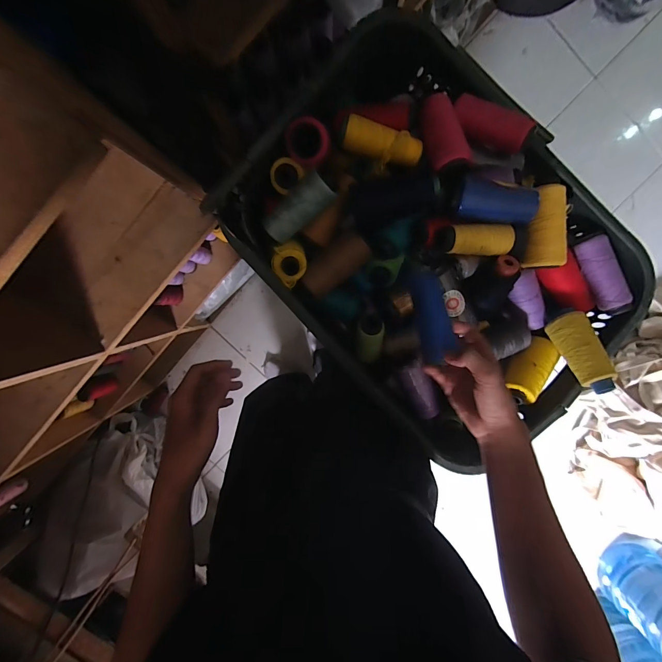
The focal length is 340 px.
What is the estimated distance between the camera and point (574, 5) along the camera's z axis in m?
1.136

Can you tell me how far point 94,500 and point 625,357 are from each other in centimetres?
178.5

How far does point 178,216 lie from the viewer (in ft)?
1.941

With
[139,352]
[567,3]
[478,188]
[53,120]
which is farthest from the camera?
[567,3]

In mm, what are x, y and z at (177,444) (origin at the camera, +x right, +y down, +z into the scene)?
(-153, 113, 340)

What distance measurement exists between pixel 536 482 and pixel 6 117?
580mm

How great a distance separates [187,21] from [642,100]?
5.516 feet

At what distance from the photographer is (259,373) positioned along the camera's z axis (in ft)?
4.325

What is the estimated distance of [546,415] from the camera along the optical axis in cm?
49.3

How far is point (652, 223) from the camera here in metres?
1.377

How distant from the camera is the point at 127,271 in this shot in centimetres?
60.8

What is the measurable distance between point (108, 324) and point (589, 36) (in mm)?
1721

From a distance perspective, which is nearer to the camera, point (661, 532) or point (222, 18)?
point (222, 18)

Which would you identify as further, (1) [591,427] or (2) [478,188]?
(1) [591,427]

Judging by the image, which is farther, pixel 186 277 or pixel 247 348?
pixel 247 348

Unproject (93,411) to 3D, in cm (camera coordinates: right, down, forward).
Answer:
(-64.2, 21.7, 92.1)

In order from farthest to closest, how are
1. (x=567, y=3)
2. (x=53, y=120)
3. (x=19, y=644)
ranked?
(x=567, y=3) > (x=19, y=644) > (x=53, y=120)

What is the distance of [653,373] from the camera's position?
43.78 inches

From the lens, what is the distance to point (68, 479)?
102.0 centimetres

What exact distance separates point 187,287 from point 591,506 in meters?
1.648

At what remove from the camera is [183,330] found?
951 mm

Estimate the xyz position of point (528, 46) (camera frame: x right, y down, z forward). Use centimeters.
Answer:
(65.2, -93.8, 112.6)

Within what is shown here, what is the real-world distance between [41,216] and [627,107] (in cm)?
180.3
